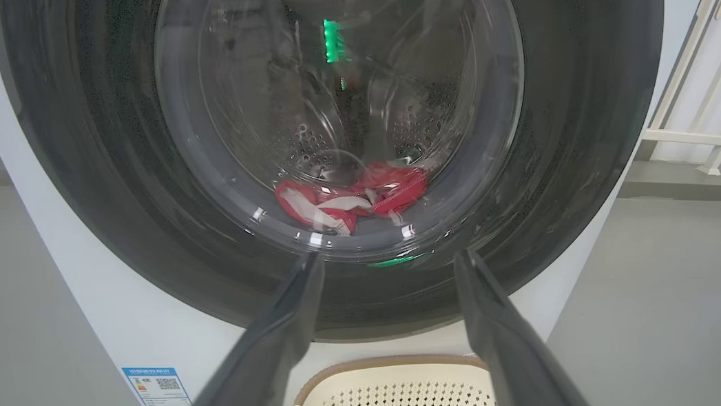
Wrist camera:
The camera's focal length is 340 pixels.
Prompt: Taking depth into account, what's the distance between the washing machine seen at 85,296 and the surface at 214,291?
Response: About 16.7 centimetres

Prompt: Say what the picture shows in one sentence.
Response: A gripper is in front of a white washing machine with a round door, and red and white fabric can be seen through the glass.

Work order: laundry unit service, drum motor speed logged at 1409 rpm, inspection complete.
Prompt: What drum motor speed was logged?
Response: The logged drum motor speed was 1409 rpm.

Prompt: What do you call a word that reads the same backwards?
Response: A palindrome

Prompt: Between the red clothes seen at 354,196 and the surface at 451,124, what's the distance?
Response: About 14.2 centimetres

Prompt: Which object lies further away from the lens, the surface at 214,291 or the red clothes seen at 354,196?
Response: The red clothes seen at 354,196

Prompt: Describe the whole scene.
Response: A white front-loading washing machine with a large dark round door fills most of the view, with red and white fabric visible behind the glass. Two blurry gripper fingers reach up from the bottom, with a cream perforated basket between them. The floor around the machine is grey, and there is a white railing-like frame at the upper right.

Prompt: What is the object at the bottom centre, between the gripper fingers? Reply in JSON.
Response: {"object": "cream basket with small holes"}

